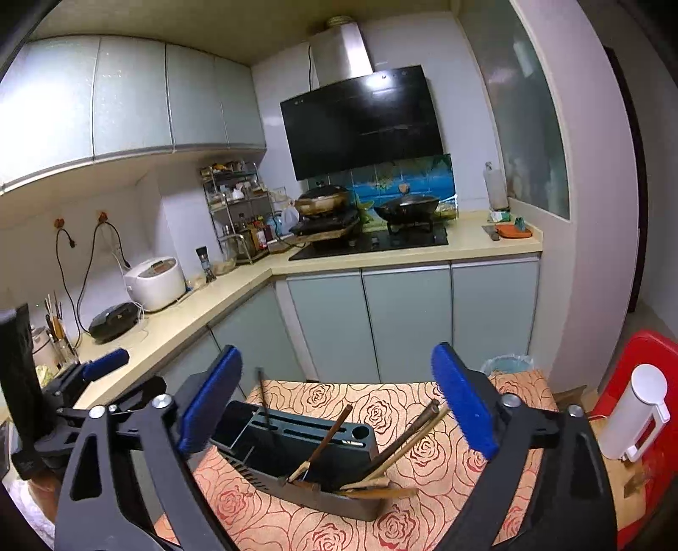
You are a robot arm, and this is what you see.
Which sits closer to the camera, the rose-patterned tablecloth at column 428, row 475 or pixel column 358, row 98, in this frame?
rose-patterned tablecloth at column 428, row 475
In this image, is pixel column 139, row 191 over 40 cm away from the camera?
yes
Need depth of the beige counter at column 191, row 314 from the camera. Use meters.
0.858
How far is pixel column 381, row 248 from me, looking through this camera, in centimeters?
110.0
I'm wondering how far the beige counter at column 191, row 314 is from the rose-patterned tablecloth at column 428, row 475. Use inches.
35.4
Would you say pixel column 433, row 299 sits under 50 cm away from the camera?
no
